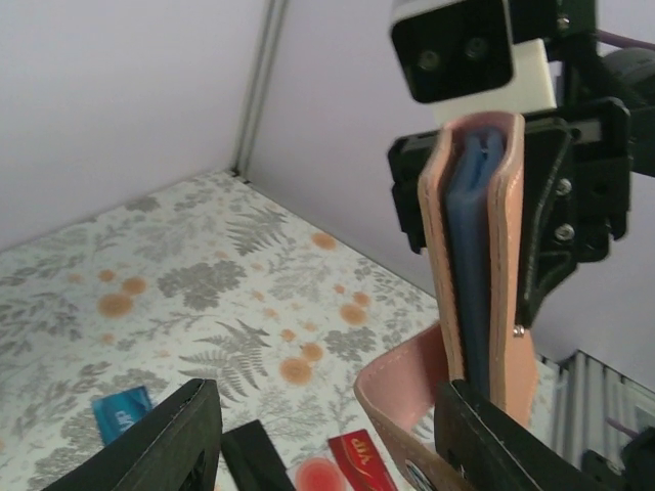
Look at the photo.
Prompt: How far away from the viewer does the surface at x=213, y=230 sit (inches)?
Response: 28.3

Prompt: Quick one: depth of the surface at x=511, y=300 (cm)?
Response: 9.4

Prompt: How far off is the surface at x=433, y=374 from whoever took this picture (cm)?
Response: 12.1

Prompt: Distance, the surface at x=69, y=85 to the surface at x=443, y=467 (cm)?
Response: 59.2

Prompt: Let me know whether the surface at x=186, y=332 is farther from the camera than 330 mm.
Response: Yes.

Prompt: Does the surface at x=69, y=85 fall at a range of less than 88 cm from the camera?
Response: Yes.

